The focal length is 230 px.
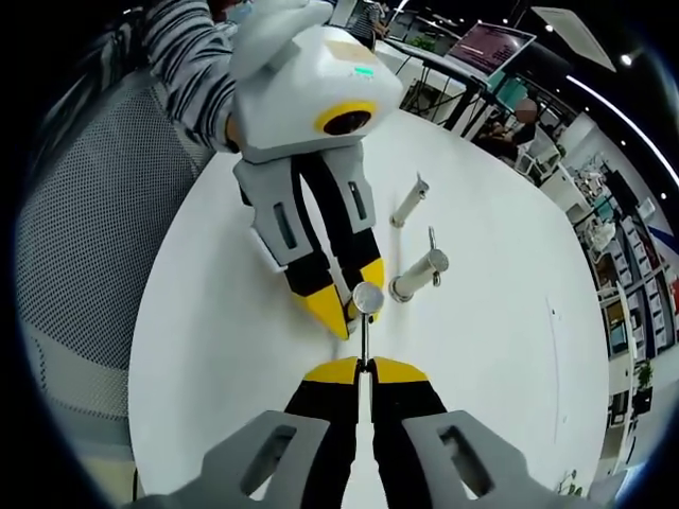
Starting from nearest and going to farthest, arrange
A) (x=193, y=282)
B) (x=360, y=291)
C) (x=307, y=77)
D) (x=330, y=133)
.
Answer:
(x=307, y=77) < (x=330, y=133) < (x=360, y=291) < (x=193, y=282)

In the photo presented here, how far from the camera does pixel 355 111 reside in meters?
0.08

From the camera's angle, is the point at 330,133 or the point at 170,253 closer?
the point at 330,133

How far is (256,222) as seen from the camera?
10.8 centimetres

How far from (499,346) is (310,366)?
0.716 ft

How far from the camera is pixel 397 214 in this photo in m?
0.24

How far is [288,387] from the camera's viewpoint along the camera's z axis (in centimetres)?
14.3

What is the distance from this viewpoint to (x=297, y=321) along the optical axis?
0.17m

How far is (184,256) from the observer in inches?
6.39

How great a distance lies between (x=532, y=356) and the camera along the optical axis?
225 millimetres

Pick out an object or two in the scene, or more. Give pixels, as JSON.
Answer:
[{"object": "thin cotter pin", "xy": [365, 337]}]

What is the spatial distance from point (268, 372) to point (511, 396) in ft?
0.91

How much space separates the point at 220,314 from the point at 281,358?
0.06 m

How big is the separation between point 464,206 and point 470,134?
1946 mm

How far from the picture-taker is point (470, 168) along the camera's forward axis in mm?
408

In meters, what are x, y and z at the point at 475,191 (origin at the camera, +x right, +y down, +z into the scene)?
(0.228, -0.127, 0.362)

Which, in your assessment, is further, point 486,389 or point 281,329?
point 486,389

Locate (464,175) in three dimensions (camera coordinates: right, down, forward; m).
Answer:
(0.214, -0.163, 0.376)
